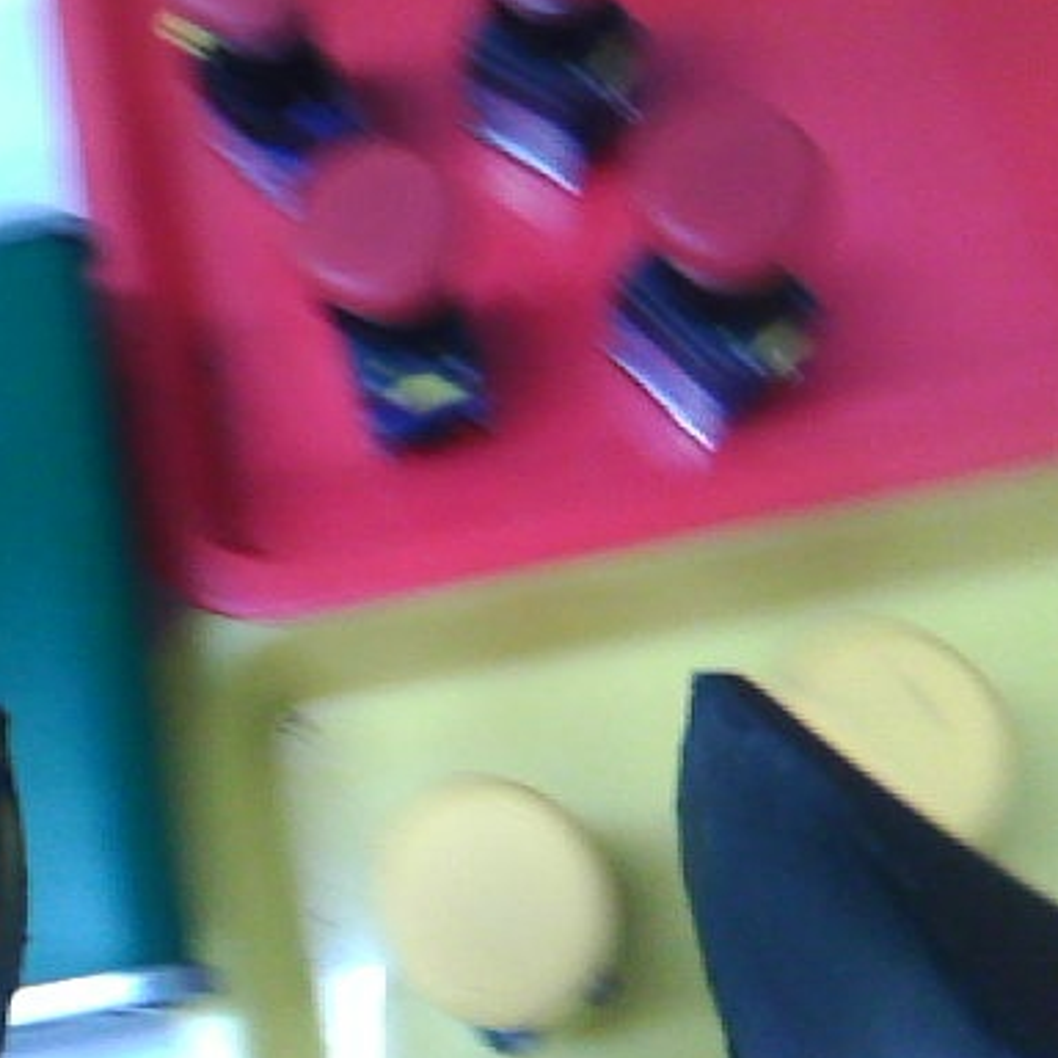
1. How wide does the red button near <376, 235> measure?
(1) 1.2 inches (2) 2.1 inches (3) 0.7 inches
1
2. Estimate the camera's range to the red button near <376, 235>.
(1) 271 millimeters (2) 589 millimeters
1
